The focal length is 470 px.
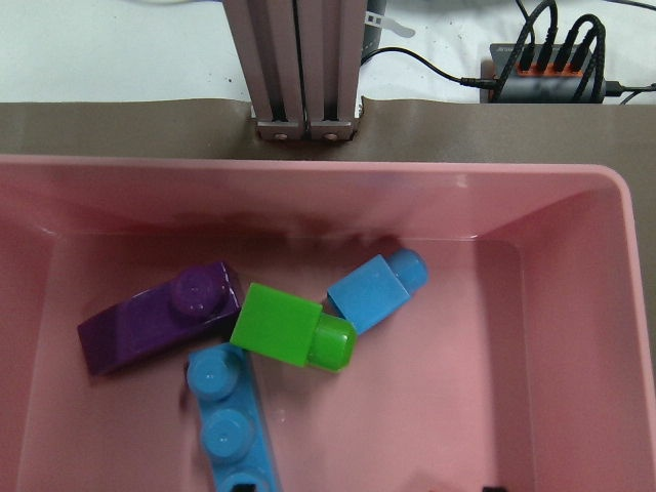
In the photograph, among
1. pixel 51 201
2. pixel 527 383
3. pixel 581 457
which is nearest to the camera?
pixel 581 457

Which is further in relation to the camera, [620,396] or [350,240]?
[350,240]

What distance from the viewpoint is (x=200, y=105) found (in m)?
0.33

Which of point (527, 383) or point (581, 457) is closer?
point (581, 457)

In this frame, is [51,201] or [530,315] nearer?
[51,201]

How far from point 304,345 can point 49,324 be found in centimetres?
17.6

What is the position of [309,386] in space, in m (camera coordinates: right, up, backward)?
(-0.012, -0.086, -0.287)

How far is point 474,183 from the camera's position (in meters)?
0.23

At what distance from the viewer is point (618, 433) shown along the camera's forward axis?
20.6 centimetres

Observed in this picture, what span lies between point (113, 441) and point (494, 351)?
0.771ft

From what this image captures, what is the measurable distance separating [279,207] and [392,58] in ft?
0.89

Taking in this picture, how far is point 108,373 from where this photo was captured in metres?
0.29

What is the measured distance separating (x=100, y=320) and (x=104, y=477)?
92 millimetres

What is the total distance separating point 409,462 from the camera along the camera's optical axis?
0.28 meters

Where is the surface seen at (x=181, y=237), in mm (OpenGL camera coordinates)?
(-96, 5, -310)

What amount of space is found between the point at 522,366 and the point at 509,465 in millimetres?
58

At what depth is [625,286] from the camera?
204 millimetres

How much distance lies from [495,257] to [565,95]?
20.6cm

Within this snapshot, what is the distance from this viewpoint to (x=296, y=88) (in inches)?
10.41

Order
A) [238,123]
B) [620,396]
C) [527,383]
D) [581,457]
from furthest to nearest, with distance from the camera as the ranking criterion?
[238,123], [527,383], [581,457], [620,396]

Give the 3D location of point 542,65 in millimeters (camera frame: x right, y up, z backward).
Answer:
(189, 159, -420)

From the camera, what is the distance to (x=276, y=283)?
0.30m

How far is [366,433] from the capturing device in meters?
0.28
